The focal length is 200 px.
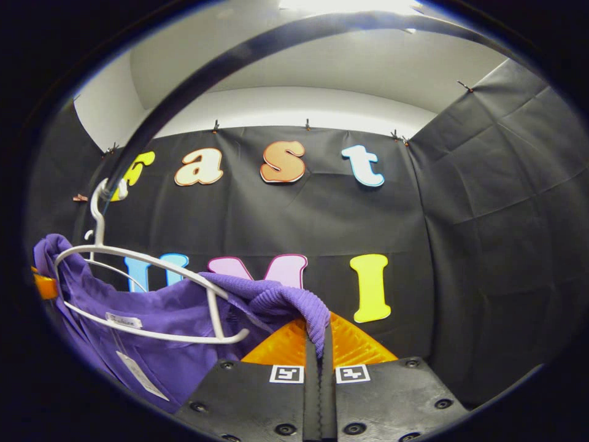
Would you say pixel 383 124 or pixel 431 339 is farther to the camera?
pixel 383 124

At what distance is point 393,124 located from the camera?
140.6 cm

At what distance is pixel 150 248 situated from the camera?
618mm

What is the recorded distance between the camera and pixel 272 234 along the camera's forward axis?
704 millimetres

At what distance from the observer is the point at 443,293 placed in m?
0.617

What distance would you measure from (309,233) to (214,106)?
1626mm

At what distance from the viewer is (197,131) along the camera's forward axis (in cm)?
88.7

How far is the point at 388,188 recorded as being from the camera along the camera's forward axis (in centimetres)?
83.4

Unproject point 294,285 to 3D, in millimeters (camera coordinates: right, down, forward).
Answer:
(-5, 248, 629)

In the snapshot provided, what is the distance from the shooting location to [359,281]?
656mm

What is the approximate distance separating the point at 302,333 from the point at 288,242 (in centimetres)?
59.3

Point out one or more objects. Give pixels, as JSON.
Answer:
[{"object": "white hanger", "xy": [124, 252]}, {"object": "black rail", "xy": [218, 61]}]

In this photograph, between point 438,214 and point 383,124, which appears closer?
point 438,214

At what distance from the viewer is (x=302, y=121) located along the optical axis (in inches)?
40.41

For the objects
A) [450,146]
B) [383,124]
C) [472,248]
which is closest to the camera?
[472,248]

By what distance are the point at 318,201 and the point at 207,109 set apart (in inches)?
59.05

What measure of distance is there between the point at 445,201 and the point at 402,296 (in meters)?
0.535

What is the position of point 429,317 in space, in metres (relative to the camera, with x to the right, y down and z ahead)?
(0.573, 0.481, 0.602)
